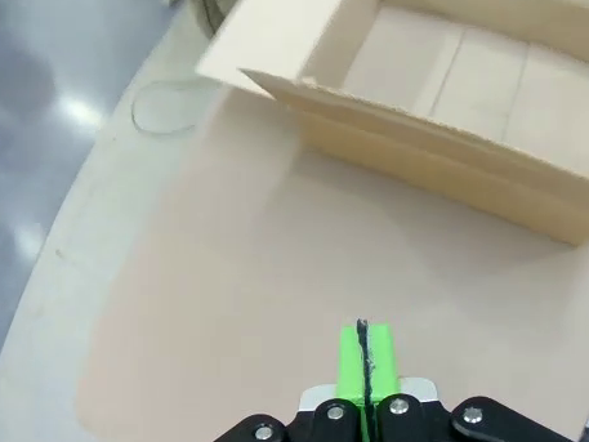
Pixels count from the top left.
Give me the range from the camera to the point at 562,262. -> 1.5 ft
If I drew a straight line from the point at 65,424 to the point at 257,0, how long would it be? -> 5.5 ft
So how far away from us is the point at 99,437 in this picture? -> 1.8 ft
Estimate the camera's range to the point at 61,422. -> 5.0 ft
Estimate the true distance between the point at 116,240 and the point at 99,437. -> 4.0 ft
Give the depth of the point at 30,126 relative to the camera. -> 6.6 ft
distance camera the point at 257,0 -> 1.7 ft
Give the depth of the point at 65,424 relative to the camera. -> 5.0 ft
